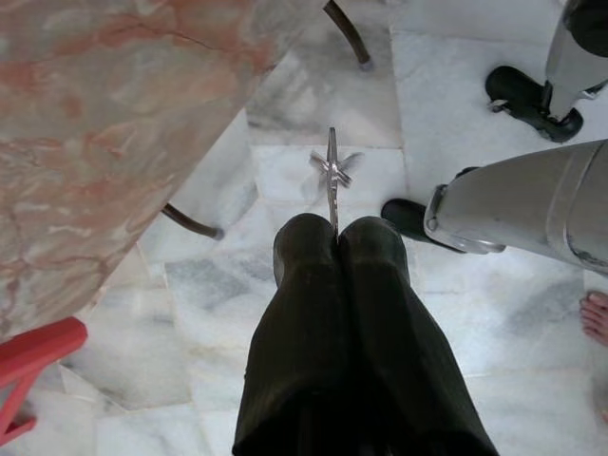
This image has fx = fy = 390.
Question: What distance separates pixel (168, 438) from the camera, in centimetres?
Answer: Roughly 93.1 cm from the viewpoint.

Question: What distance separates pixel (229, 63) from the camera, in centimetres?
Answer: Roughly 45.1 cm from the viewpoint.

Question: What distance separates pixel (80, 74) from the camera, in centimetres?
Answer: Roughly 29.6 cm from the viewpoint.

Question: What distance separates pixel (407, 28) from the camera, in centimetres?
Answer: Roughly 73.5 cm from the viewpoint.

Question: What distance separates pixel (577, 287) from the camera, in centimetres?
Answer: Roughly 74.4 cm from the viewpoint.

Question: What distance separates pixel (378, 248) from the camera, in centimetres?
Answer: Roughly 8.3 cm from the viewpoint.

